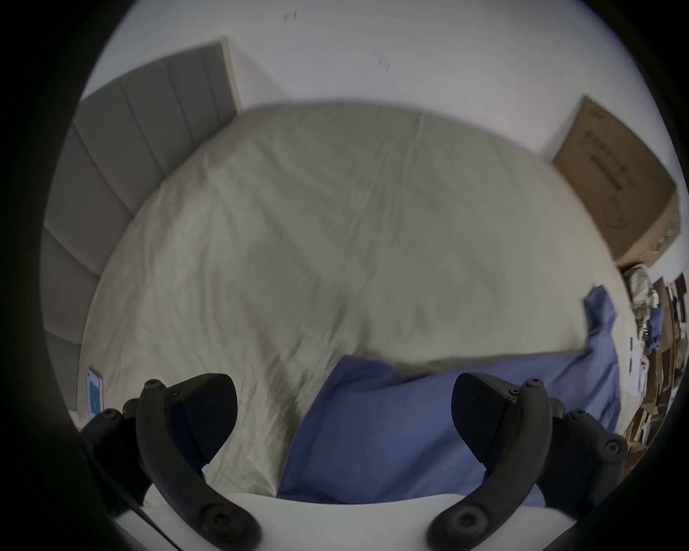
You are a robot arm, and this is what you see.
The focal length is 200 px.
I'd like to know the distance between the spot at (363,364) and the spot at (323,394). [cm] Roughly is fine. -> 4 cm.
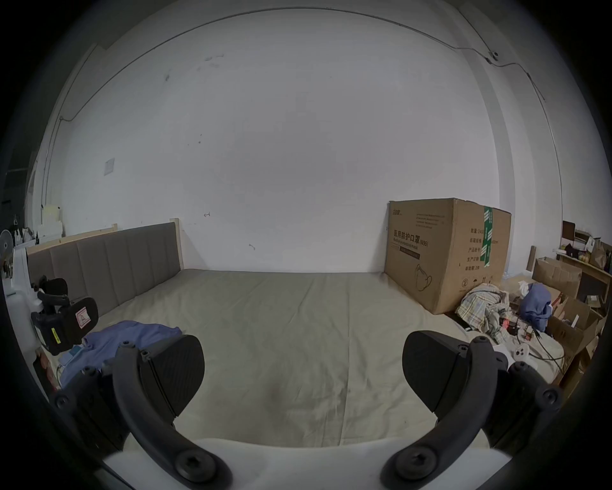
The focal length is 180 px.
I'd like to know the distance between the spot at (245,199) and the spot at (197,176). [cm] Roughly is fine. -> 42 cm.
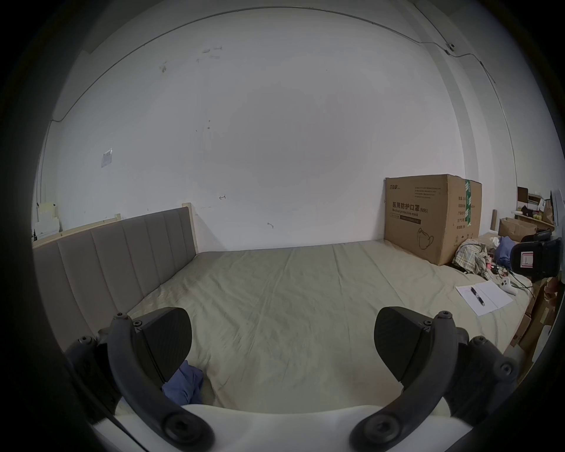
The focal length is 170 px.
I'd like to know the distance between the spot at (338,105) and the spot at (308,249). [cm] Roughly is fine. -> 111 cm.
